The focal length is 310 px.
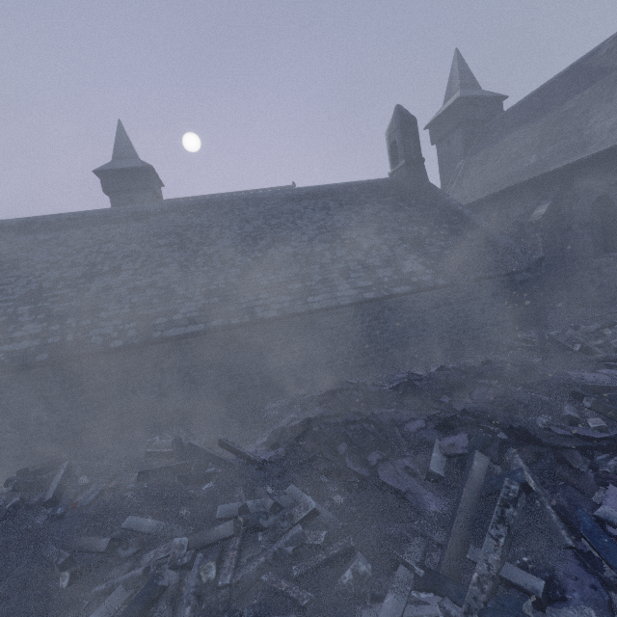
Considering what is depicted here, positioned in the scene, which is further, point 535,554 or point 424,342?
point 424,342

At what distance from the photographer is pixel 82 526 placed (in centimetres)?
534

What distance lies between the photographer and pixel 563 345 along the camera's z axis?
9.58 meters

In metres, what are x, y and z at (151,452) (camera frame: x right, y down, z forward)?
(-3.67, 3.38, 7.23)

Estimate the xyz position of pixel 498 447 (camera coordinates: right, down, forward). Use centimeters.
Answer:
(311, 228, 505)

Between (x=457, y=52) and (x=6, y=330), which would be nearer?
(x=6, y=330)

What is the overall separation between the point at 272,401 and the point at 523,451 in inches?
290

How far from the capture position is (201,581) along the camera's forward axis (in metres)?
3.73

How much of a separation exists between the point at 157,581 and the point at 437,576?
10.5 ft

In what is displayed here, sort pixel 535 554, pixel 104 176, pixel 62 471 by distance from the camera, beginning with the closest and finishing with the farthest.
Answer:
pixel 535 554, pixel 62 471, pixel 104 176

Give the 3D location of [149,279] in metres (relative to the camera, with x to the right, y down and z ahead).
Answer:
(-5.97, -1.11, 11.62)

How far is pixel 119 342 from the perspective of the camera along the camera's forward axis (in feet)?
31.4

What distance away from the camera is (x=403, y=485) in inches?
186

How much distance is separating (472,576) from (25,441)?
1179 centimetres

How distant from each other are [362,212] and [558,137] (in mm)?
10870

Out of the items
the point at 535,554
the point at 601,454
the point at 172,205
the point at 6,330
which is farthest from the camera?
the point at 172,205

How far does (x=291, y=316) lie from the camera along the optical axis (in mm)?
10633

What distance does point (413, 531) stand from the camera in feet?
12.9

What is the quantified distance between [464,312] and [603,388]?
5.98 meters

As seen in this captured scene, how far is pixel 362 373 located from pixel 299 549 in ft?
24.4

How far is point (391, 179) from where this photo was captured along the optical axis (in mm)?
18125

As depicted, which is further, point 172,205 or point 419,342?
point 172,205

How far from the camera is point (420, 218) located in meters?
15.2
